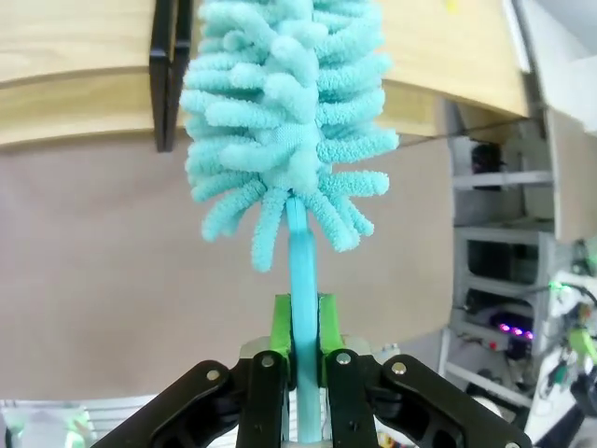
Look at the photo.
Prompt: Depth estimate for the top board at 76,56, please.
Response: 16.3 cm

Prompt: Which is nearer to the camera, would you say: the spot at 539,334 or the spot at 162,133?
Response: the spot at 162,133

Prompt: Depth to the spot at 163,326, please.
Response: 51.6 cm

